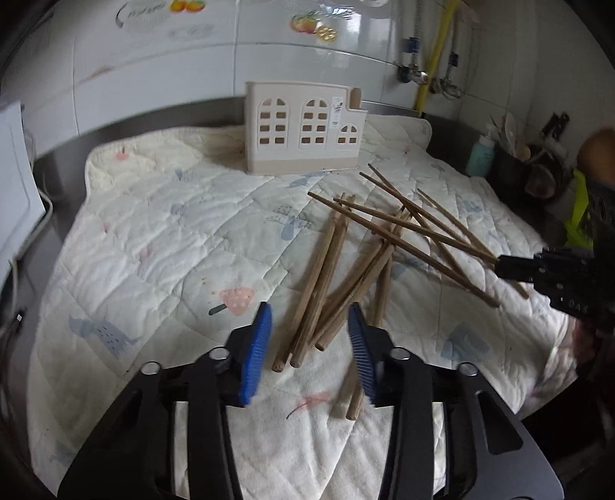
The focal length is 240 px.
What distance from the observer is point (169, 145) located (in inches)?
12.95

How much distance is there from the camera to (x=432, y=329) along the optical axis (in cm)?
16.4

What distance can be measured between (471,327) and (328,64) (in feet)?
1.622

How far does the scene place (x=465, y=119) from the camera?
1.750ft

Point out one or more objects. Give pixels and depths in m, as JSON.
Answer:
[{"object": "scattered chopsticks", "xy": [363, 275], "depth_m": 0.200}, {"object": "quilted mat", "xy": [161, 239], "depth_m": 0.213}]

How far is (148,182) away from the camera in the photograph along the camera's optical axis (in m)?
0.309

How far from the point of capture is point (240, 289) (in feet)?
0.586

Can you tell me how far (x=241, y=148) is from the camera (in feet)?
1.266

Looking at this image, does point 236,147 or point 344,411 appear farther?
point 236,147

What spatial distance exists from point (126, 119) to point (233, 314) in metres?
0.405

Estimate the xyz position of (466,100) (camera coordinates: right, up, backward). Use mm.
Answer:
(485, 459, -501)

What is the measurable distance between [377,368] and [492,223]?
14.65 inches

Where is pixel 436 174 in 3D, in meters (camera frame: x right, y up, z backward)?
(0.268, 0.159, -0.435)

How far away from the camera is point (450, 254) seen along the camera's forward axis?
22.5cm

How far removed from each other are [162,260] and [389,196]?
0.299 metres

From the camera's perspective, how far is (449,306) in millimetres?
181

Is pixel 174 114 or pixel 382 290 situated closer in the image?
pixel 382 290
